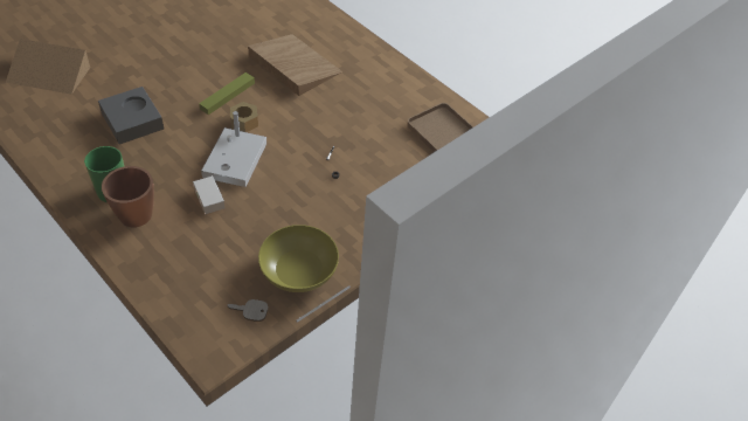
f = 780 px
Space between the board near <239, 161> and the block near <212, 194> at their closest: 0.6 cm
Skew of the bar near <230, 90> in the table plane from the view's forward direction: 35°
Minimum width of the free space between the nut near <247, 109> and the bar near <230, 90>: 2.9 cm
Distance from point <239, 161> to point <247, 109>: 10.5 cm
